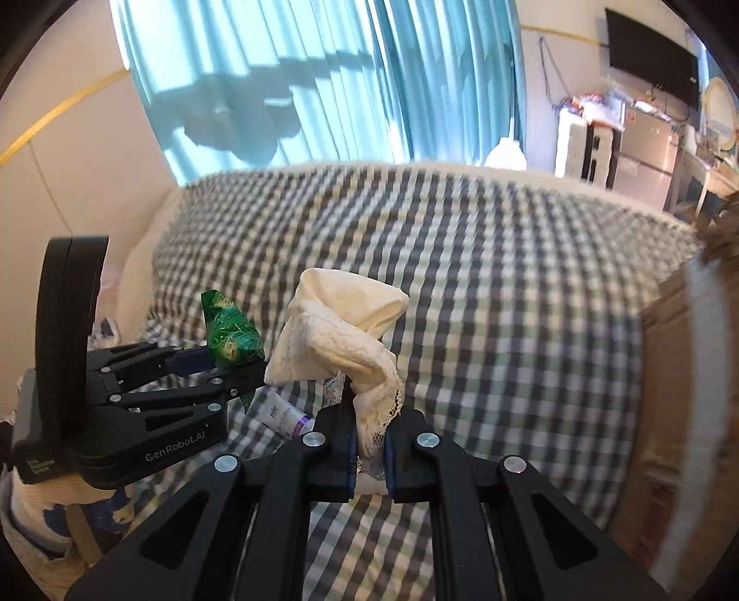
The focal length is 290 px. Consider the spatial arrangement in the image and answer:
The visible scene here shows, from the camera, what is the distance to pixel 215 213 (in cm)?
34.1

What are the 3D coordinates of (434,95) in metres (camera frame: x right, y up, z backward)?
(0.451, 1.465, -1.503)

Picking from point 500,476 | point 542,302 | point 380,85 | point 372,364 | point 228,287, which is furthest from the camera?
point 380,85

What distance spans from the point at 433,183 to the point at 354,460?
0.981 ft

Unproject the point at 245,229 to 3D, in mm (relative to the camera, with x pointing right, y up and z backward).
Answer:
(-149, 98, -317)

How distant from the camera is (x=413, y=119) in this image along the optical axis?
67.37 inches

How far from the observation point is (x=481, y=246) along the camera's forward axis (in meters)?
0.23

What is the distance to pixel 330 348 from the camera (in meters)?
0.10

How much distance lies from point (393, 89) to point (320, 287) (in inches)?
81.77

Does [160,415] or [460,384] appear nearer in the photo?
[160,415]

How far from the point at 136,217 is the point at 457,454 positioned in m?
0.83

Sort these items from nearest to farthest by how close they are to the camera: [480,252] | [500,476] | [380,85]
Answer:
[500,476] → [480,252] → [380,85]

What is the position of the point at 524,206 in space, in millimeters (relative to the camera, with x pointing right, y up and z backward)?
(155, 103, -240)

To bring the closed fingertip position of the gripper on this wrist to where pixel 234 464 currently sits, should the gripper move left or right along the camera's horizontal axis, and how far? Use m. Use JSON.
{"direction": "left", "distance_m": 0.038}

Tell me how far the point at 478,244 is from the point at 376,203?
122 millimetres

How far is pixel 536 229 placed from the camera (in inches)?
8.56

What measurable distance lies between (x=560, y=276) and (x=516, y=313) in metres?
0.05

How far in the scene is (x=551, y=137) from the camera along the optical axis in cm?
129.4

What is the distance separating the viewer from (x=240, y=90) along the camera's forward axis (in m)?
0.69

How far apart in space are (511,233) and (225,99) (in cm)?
100.4

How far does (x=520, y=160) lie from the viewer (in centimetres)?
116.4

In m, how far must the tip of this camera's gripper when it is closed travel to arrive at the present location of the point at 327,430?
0.04

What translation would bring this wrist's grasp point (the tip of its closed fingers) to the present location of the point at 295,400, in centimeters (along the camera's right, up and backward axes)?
(-6.1, -3.7, -9.4)

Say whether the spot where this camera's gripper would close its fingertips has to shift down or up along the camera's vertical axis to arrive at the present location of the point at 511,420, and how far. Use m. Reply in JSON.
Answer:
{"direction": "down", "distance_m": 0.033}

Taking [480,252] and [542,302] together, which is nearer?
[542,302]

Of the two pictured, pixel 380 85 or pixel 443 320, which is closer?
pixel 443 320

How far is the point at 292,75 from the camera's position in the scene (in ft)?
2.77
